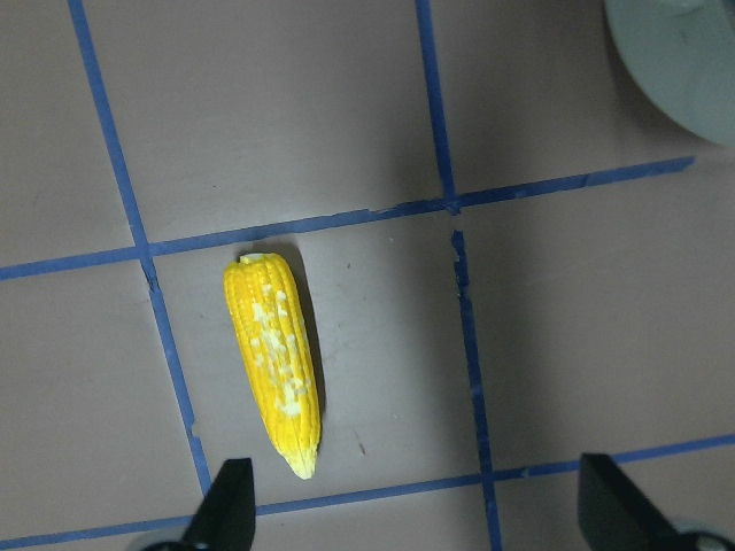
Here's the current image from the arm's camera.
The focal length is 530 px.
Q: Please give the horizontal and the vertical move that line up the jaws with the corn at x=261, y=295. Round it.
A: Slide 0.09 metres to the left and 0.02 metres up.
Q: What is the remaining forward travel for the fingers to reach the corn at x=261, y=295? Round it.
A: I'd say 0.21 metres.
